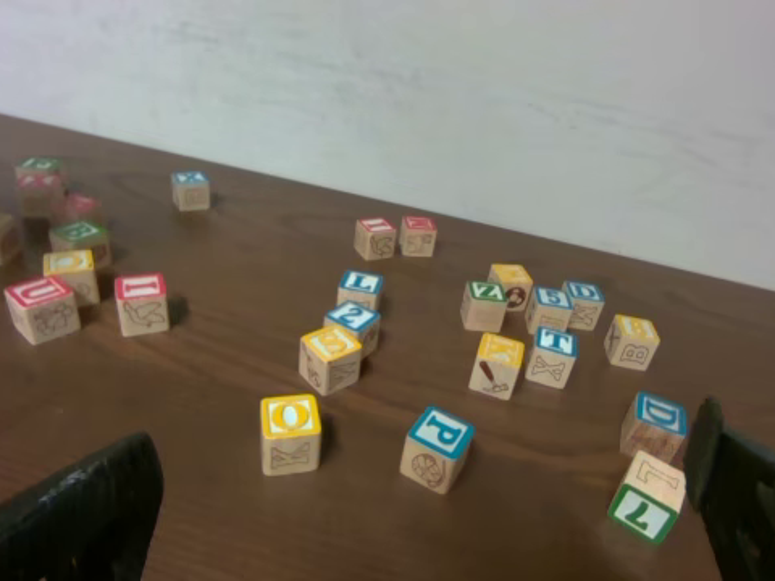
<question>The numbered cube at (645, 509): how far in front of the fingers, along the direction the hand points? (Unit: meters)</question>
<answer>Along where the gripper points, the separation between its tips and the numbered cube at (645, 509) is 0.136 meters.</answer>
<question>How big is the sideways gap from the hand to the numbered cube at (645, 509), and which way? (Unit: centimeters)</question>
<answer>The lateral offset of the numbered cube at (645, 509) from the gripper fingertips is 12.1 centimeters to the right.</answer>
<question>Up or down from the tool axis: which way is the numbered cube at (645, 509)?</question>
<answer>To aim directly at the numbered cube at (645, 509), the end effector must shift, in its own frame, down.</answer>
